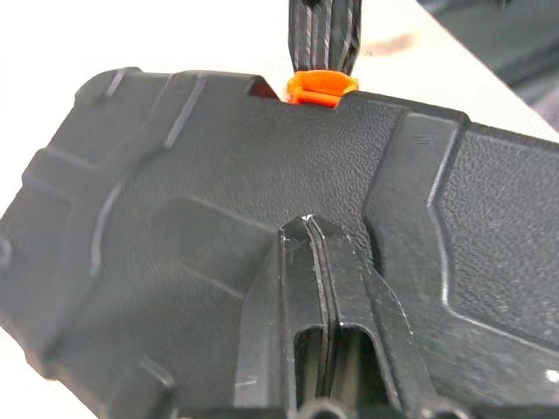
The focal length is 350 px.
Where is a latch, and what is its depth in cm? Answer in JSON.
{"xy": [321, 86], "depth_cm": 13.3}
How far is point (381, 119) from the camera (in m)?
0.123
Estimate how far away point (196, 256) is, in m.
0.124
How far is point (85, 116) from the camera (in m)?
0.182
